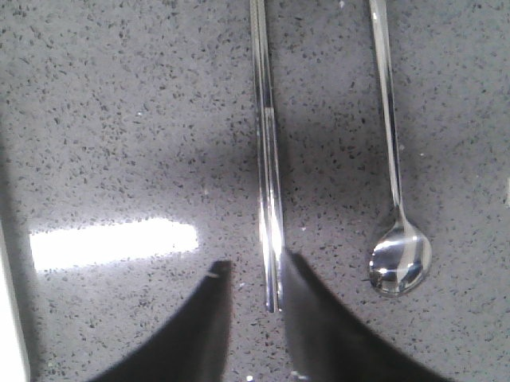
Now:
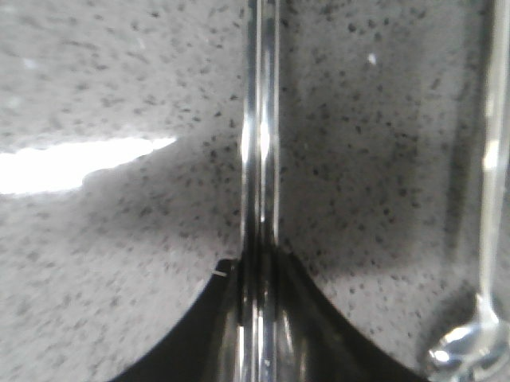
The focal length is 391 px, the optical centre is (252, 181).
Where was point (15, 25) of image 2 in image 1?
[131, 55]
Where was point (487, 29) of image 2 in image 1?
[376, 56]
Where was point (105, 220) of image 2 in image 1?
[168, 165]
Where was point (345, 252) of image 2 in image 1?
[312, 188]
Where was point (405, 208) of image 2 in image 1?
[345, 159]
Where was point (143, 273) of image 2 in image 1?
[188, 201]
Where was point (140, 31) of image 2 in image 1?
[195, 58]
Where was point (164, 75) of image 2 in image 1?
[206, 80]
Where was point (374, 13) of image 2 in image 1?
[315, 49]
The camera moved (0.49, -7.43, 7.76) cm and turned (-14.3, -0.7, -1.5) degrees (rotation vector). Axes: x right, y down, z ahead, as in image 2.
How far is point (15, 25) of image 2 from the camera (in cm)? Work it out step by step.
Same point in image 1: (131, 55)
Lens distortion: small
With the camera's turn undone = (131, 55) rotated by (14.3, 0.7, 1.5) degrees = (127, -68)
Shift in x = 127 - 15 = 112 px
Pixels from centre = 127 - 252 = -125 px
Depth = (focal length * move right - pixels from centre * move ahead) / shift = (391 * 0.49 - (-125) * 7.76) / 112 = (191.59 - (-970)) / 112 = 1161.59 / 112 = 10.4 cm
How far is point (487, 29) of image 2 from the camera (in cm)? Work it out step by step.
Same point in image 1: (376, 56)
Lens distortion: small
With the camera's turn undone = (376, 56) rotated by (14.3, 0.7, 1.5) degrees = (402, -60)
Shift in y = -60 - 29 = -89 px
Pixels from centre = -60 - 181 = -241 px
Depth = (focal length * move down - pixels from centre * move ahead) / shift = (391 * (-7.43) - (-241) * 7.76) / (-89) = (-2905.13 - (-1870.16)) / (-89) = -1034.97 / (-89) = 11.6 cm
